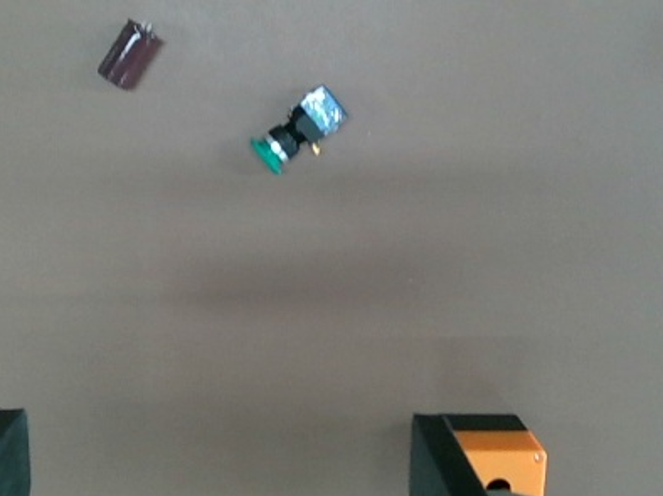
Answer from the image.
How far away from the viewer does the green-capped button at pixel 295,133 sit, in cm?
54 cm, roughly.
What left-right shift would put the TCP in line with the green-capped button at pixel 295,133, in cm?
Around 4 cm right.
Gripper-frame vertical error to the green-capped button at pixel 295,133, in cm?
The green-capped button at pixel 295,133 is 6 cm up.
